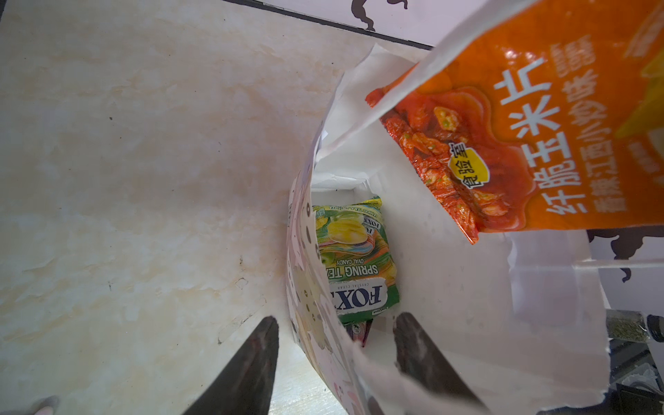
- Camera distance of point 490,270 (metres)? Leave out the unit.
= 0.199
- Please identify which of the orange snack packet near 538,125 and point 158,278 is nearest the camera.
= orange snack packet near 538,125
- Depth reading at point 374,330 (metres)? Leave out the unit.
= 0.294
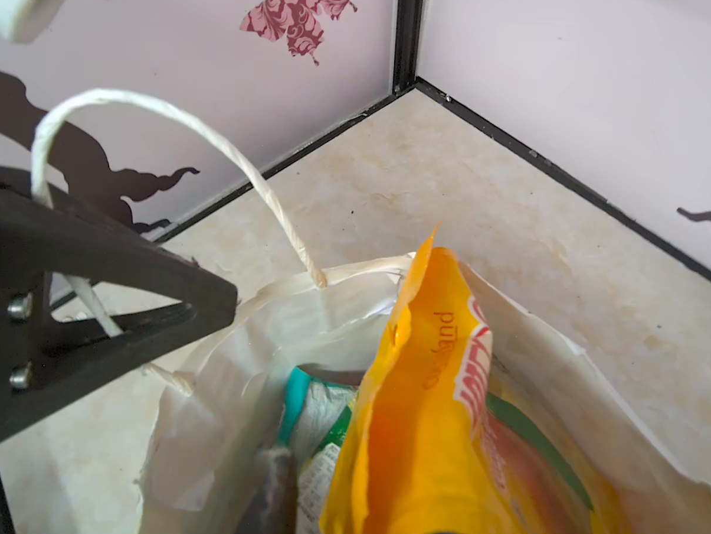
- Camera distance of point 512,225 (metres)? Leave out the unit.
= 0.522
- Please identify which of point 125,281 and point 297,372 is nearest the camera.
= point 125,281
- Depth reading at point 310,442 (metres)? Leave out the unit.
= 0.220
